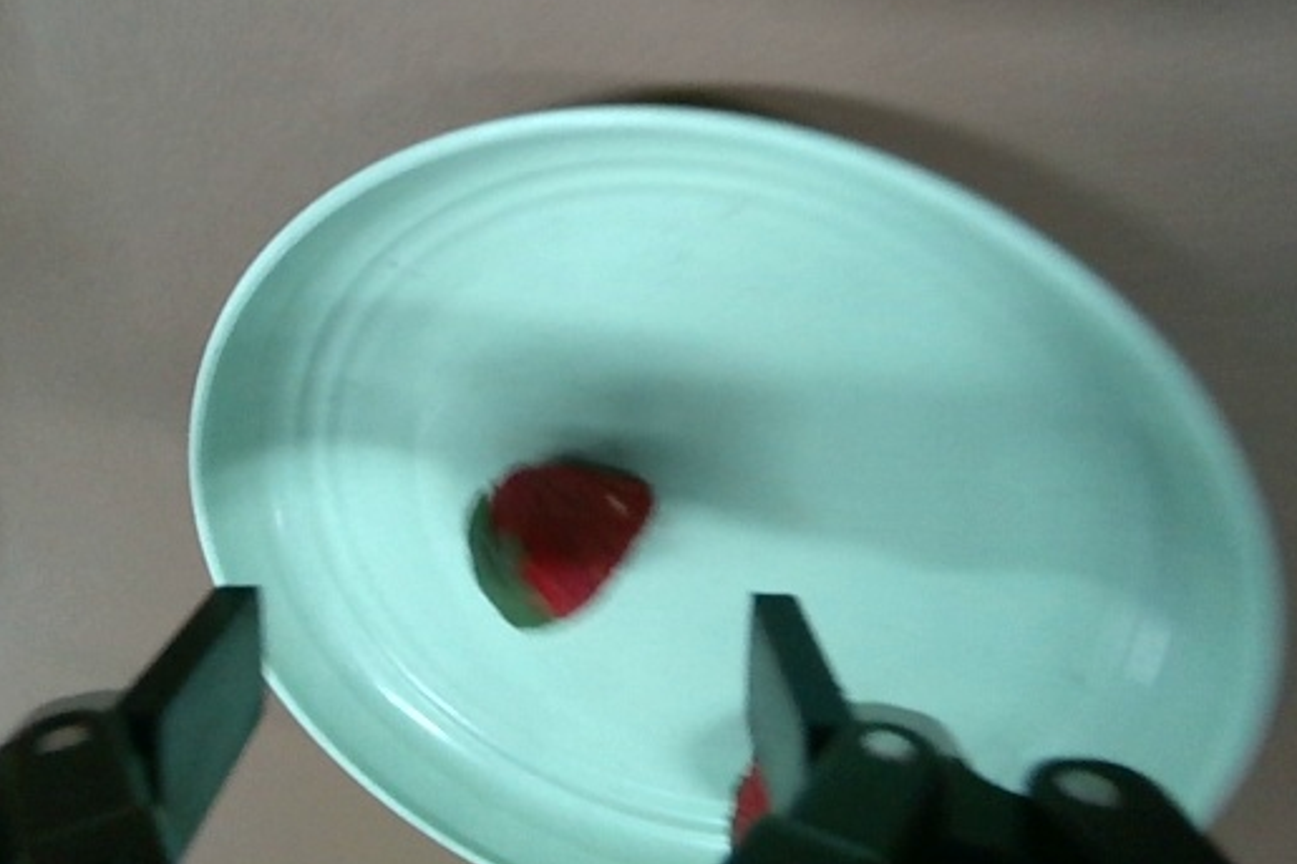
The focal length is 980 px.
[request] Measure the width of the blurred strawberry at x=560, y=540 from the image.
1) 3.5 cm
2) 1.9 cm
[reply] 1)
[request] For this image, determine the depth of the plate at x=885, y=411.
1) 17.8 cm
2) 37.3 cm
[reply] 1)
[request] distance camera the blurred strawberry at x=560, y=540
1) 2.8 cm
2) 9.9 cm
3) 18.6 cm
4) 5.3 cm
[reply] 3)
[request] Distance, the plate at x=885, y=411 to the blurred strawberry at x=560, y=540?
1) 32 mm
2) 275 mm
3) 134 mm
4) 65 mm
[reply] 4)
